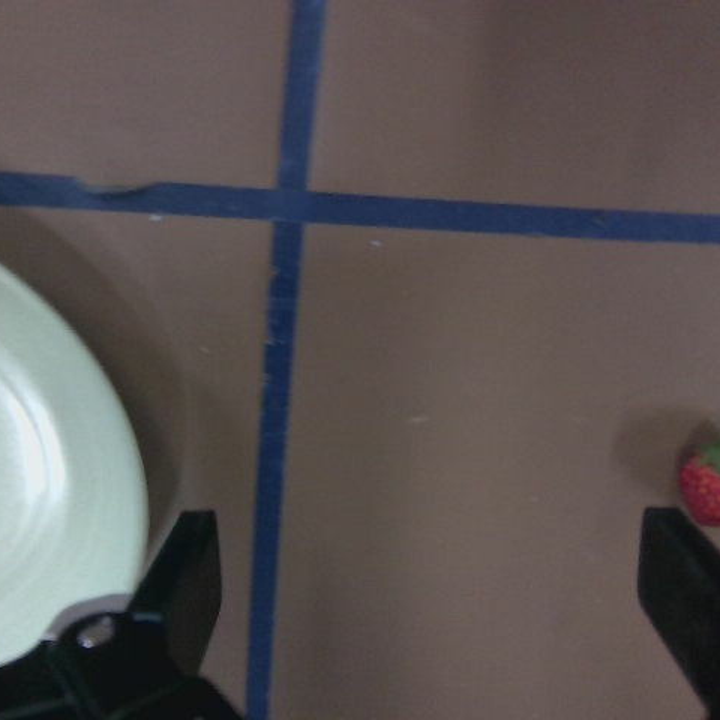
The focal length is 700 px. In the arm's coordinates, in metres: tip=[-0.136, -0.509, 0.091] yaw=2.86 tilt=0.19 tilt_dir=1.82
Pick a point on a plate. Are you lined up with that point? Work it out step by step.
Plate: pixel (15, 503)
Where the gripper would land: (389, 378)
Offset right in the picture: about -0.129 m
Offset up in the picture: about -0.034 m
Picture right, in the arm's axes = (cos(yaw), sin(yaw)) = (cos(2.86), sin(2.86)) = (-0.961, 0.278)
Picture up, in the arm's axes = (-sin(yaw), cos(yaw)) = (-0.278, -0.961)
Move = offset right * picture right + offset up * picture up = -0.129 * (-0.961, 0.278) + (-0.034) * (-0.278, -0.961) = (0.133, -0.003) m
New position = tip + move = (-0.136, -0.509) + (0.133, -0.003) = (-0.003, -0.512) m
Length of the move = sqrt(0.133^2 + (-0.003)^2) = 0.133 m
Lined up (within 0.02 m)? 0.133 >= 0.02, so no
